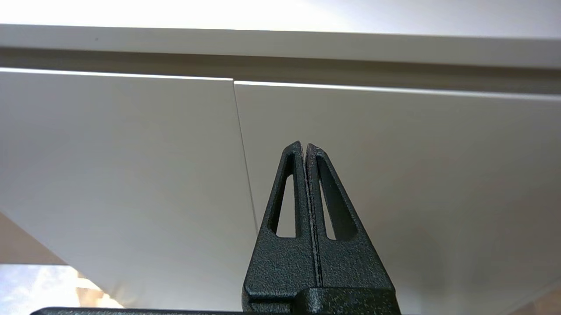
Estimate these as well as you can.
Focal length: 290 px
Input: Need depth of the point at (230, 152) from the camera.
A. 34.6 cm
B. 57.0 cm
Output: A
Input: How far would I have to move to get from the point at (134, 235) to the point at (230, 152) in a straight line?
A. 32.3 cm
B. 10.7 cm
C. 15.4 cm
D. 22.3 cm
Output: A
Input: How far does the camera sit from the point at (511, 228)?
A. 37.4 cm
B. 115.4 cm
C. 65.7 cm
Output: A
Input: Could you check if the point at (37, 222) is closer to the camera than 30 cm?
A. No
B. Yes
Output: A
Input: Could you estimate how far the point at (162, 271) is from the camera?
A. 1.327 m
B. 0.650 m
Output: B
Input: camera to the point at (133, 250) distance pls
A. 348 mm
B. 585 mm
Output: B
